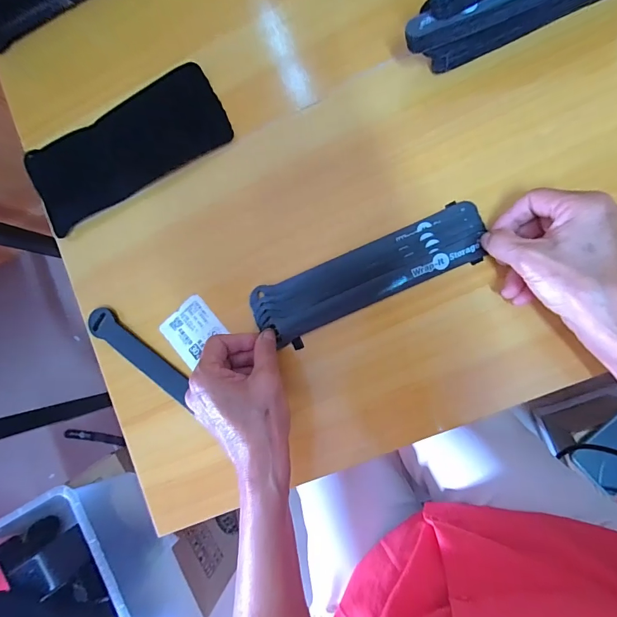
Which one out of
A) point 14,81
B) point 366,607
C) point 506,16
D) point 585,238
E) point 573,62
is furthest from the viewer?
point 14,81

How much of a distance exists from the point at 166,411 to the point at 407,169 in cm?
29.8

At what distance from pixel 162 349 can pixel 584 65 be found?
0.418m

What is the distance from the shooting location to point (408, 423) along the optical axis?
0.311m

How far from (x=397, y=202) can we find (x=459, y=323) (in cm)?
11.1

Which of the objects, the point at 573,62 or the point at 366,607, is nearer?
the point at 573,62

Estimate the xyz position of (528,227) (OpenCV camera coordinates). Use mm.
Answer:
(165, -61, 293)

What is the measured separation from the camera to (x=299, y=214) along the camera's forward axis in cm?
33.1

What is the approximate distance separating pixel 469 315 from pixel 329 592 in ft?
1.025

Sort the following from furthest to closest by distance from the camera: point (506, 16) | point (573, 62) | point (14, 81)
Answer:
point (14, 81) > point (573, 62) > point (506, 16)

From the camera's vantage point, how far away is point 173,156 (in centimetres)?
35.9

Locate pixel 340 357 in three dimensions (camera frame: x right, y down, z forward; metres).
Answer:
(0.026, 0.041, 0.325)

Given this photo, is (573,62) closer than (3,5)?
Yes

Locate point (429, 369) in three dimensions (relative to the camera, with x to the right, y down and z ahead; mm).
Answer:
(97, 49, 312)

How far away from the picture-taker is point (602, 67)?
30.3 cm

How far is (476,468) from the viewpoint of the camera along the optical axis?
36.6 centimetres

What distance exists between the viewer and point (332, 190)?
0.325 meters

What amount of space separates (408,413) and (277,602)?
15.9 cm

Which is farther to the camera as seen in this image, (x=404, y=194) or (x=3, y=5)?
(x=3, y=5)

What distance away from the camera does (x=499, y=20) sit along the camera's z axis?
0.904ft

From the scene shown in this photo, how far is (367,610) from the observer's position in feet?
1.117

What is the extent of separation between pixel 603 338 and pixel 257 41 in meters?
0.361

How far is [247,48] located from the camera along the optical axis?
352 millimetres
